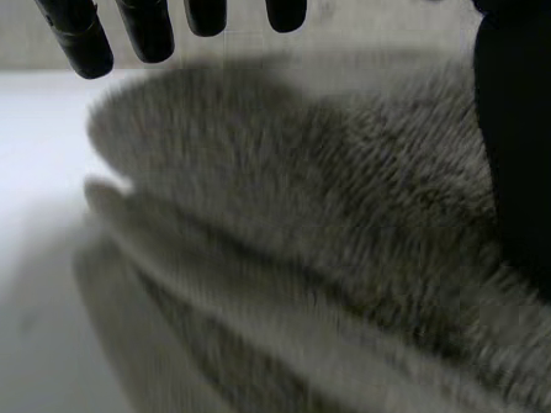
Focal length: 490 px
1. Less than 200 cm from the camera: is that where the surface at column 392, row 38 is?
Yes
2. i need the depth for the surface at column 293, row 44
[cm] Tell me briefly.
Close to 68.6 cm.
3. Say which is nearer to the lens: the surface at column 21, row 8 or the surface at column 367, row 42. Answer in a sentence.
The surface at column 21, row 8 is nearer the lens.
4. Between the surface at column 42, row 30 and the surface at column 360, row 14, which is further from where the shot was taken? Answer in a sentence.
I think the surface at column 360, row 14.
5. How far does the surface at column 184, row 21 lie from the point of view of this shot? [cm] Answer in a sentence.
Its depth is about 62.0 cm.
6. I need the actual distance from the surface at column 184, row 21 to the surface at column 392, row 38, not the on-screen one. [cm] Tell me briefly.
Roughly 32.0 cm.
